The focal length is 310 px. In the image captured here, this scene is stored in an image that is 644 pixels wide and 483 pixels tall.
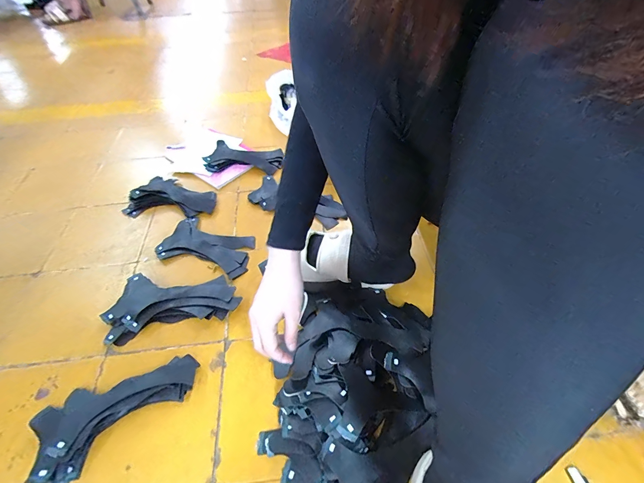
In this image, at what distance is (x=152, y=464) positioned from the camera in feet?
1.369

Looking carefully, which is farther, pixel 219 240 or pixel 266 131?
pixel 266 131

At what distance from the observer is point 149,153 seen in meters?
1.055

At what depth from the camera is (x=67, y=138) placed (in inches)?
37.63

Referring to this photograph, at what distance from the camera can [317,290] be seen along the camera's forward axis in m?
0.577

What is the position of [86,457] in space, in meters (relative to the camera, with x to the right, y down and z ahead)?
(-0.317, 0.290, 0.417)

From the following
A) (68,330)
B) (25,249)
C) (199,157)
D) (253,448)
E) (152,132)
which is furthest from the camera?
(152,132)

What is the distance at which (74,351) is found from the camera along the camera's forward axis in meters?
0.529

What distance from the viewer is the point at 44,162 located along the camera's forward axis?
874 mm

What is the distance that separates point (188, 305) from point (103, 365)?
15.3 centimetres

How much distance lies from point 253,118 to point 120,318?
76.0 cm

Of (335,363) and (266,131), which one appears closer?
(335,363)

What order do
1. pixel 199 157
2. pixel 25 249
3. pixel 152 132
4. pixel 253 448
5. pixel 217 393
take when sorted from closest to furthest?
pixel 253 448, pixel 217 393, pixel 25 249, pixel 199 157, pixel 152 132

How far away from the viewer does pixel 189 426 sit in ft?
1.466

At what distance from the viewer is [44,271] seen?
62.9cm

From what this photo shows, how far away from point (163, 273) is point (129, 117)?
2.394 ft

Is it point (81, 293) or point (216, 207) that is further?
point (216, 207)

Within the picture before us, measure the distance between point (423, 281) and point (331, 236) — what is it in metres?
0.185

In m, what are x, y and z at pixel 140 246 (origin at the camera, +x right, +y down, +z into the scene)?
(-0.395, 0.011, 0.673)

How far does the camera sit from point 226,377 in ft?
1.607

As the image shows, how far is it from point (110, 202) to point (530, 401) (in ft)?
2.969

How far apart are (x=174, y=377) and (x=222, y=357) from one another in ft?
0.245

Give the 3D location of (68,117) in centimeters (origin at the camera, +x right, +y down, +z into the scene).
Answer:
(-84.0, -41.1, 102.4)
